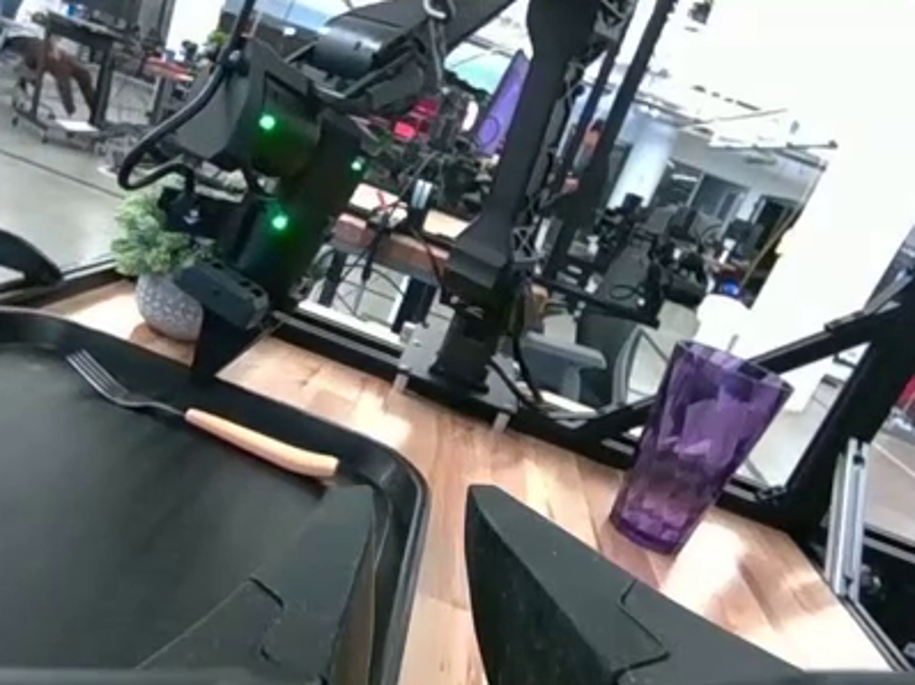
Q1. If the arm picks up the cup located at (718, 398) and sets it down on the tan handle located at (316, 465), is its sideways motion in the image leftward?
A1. yes

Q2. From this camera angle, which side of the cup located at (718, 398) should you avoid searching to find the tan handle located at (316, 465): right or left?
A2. right

